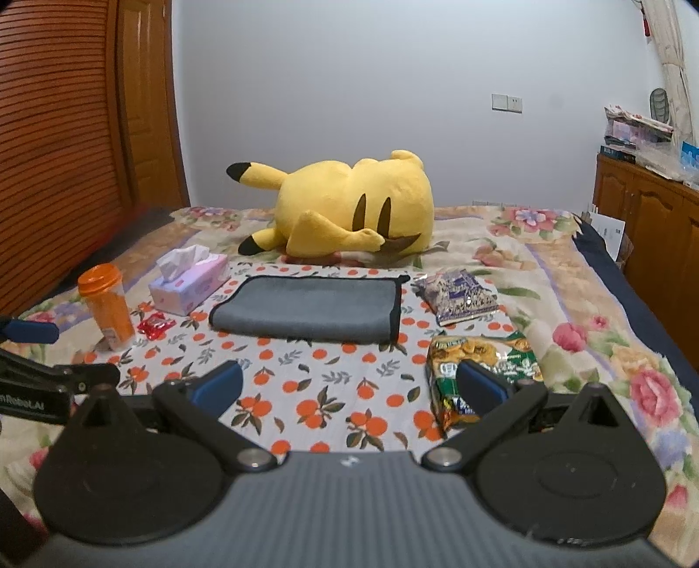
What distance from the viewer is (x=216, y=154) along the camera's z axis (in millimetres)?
1818

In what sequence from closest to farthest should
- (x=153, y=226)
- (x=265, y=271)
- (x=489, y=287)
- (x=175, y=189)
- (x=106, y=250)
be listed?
(x=489, y=287)
(x=265, y=271)
(x=106, y=250)
(x=153, y=226)
(x=175, y=189)

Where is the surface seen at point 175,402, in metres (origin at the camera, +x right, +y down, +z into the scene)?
(-0.047, 0.031, 0.074)

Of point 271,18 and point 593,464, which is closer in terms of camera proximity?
point 593,464

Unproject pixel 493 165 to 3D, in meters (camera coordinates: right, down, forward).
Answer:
(0.774, -0.658, 1.559)

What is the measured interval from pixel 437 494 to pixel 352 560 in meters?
0.019

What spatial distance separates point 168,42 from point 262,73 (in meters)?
0.767

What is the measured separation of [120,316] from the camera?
0.429 metres

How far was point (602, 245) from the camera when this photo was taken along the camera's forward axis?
76.9cm

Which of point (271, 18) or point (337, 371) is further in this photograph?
point (271, 18)

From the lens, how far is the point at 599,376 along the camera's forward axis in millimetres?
376

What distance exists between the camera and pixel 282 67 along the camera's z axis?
1.495 metres

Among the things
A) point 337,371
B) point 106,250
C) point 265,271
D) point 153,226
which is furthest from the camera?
point 153,226

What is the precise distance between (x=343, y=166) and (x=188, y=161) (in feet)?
5.390

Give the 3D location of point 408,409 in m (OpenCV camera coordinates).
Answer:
(0.067, 0.142, 0.351)

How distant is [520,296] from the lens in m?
0.571

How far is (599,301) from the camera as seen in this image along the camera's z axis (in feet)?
1.779

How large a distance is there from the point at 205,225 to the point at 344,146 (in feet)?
3.251

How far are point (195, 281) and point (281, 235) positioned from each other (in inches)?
13.41

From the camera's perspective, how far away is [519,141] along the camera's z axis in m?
1.459

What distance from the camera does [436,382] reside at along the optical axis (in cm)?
34.6

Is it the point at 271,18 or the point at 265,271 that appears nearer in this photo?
the point at 265,271

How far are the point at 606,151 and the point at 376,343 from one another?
5.906ft
